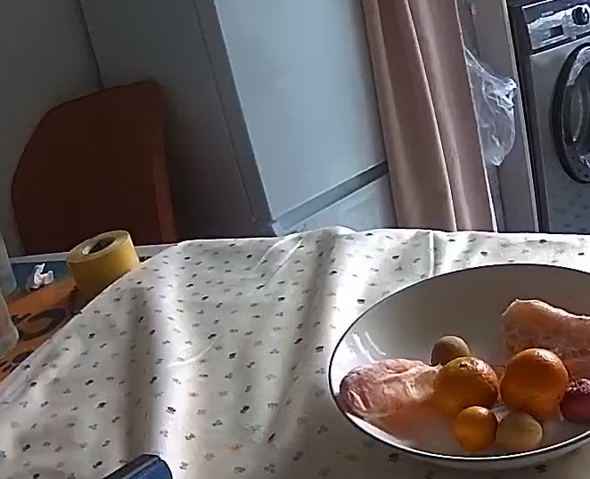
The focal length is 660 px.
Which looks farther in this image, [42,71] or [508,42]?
[508,42]

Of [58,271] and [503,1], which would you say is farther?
[503,1]

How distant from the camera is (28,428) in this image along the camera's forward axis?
1.636ft

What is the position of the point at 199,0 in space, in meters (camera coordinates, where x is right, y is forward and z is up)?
(-0.177, 1.119, 0.423)

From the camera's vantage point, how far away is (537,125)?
1719 millimetres

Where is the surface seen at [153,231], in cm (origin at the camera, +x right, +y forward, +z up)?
(-26.8, 124.2, 1.7)

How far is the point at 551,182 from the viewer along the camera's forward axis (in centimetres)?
179.9

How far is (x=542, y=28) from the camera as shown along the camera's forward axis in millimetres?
1676

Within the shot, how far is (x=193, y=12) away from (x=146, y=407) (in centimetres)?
86.0

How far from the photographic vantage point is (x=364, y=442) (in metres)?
0.39

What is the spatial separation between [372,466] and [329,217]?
3.208 feet

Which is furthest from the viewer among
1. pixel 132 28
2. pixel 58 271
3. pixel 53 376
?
pixel 132 28

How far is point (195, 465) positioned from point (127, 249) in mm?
365

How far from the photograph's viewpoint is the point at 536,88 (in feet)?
5.55

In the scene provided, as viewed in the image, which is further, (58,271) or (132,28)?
(132,28)

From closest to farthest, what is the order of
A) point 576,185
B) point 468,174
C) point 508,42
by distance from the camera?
1. point 468,174
2. point 508,42
3. point 576,185

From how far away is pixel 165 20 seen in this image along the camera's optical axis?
122.0 cm

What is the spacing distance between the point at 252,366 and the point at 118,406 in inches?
4.41

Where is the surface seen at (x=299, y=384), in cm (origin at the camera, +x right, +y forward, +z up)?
(0.2, 45.3, -10.0)

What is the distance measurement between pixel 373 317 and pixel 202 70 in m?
0.86

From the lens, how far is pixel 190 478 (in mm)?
401

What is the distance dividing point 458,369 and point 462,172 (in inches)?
44.86

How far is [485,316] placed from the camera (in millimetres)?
455
